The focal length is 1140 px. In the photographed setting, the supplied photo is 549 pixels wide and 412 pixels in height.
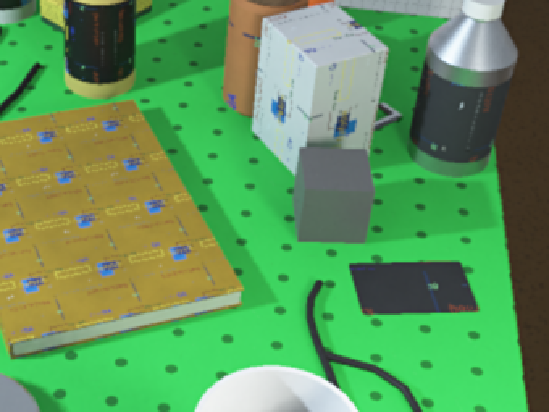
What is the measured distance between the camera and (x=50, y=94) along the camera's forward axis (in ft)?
3.24

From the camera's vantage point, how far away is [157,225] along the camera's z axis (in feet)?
2.77

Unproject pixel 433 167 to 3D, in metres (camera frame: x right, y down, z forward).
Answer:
(0.130, -0.032, 0.947)

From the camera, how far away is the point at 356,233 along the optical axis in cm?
86.6

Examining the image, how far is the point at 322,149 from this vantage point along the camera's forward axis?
0.87 metres

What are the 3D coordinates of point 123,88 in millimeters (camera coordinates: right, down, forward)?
(-133, -104, 995)

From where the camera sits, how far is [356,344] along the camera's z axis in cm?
79.1

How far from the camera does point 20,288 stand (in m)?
0.78

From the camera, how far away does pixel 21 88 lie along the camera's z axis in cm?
98.1

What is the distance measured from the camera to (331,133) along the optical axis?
0.91m

